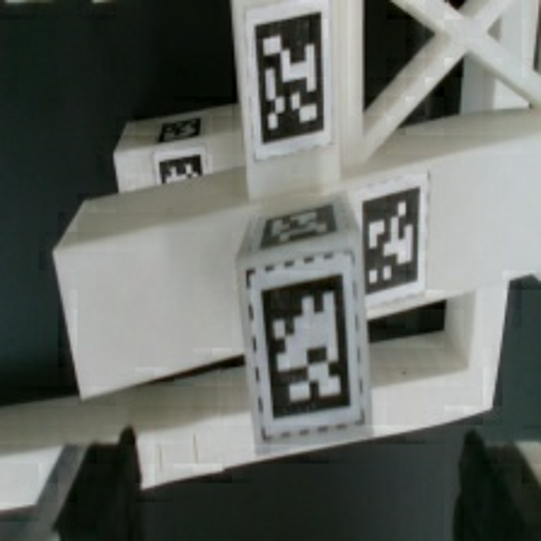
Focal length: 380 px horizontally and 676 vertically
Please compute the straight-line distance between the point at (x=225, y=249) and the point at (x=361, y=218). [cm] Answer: ~4.7 cm
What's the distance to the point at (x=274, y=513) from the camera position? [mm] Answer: ~276 mm
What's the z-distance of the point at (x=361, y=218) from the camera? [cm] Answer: ~13.1 cm
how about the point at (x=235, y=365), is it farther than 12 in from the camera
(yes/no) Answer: no
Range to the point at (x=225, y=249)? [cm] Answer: ~12.5 cm
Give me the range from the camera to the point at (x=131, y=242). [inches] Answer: ~4.7 in
